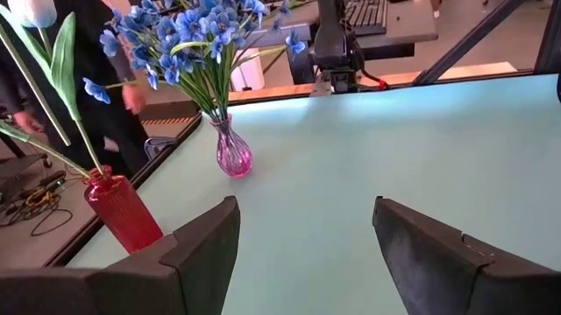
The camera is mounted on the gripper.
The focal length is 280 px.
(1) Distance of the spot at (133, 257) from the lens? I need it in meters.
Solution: Roughly 0.062 meters.
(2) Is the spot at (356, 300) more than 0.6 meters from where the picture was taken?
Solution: nope
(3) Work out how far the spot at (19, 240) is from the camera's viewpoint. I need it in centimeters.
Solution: It's about 193.5 centimeters away.
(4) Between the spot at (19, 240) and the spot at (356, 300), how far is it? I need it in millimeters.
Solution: I'd say 2539 millimeters.
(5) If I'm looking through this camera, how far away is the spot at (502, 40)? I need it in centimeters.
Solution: Close to 297.6 centimeters.
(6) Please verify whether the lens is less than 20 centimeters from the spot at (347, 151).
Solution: nope
